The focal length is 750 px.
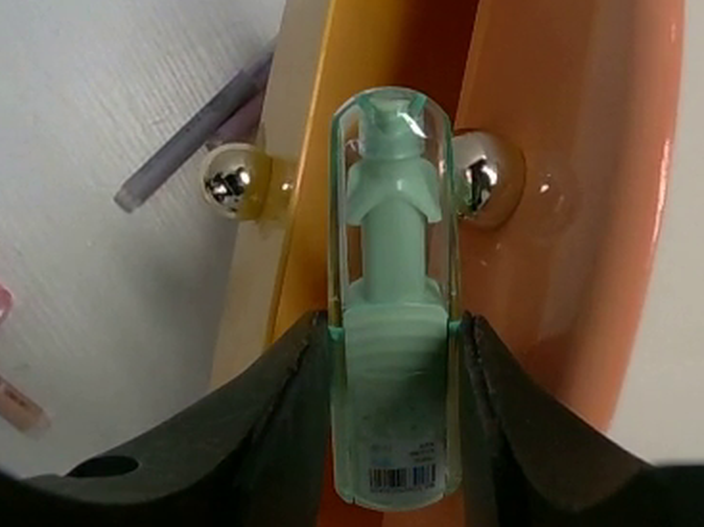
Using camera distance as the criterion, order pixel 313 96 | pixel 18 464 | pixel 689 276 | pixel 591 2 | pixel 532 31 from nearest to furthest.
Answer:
pixel 689 276, pixel 591 2, pixel 532 31, pixel 313 96, pixel 18 464

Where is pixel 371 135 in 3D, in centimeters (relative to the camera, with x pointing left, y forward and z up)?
(-0.4, 13.3, 2.3)

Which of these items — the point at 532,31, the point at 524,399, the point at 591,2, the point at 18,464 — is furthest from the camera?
the point at 18,464

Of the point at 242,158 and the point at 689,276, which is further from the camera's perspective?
the point at 242,158

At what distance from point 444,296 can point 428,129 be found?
0.102ft

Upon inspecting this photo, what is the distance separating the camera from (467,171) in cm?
15.5

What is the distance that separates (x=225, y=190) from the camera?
217 millimetres

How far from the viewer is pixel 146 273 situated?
1.138 feet

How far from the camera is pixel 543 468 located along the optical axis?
7.3cm

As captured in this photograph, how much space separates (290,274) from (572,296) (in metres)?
0.079

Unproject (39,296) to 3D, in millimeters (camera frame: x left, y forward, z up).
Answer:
(133, 335, -14)

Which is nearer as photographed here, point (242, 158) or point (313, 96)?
point (313, 96)

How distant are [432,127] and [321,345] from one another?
0.149 ft

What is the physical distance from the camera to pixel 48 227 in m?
0.337

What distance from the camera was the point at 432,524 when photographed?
0.163 metres

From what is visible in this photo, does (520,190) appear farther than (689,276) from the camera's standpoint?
Yes

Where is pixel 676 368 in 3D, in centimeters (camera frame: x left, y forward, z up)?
(-5.7, 12.8, -1.9)

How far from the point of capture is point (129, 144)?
0.346 metres

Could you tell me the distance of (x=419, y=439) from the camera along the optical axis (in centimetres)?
14.0

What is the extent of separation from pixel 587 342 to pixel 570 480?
6.0 centimetres

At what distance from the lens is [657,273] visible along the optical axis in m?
0.124

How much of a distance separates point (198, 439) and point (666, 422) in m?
0.087

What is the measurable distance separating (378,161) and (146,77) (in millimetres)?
246
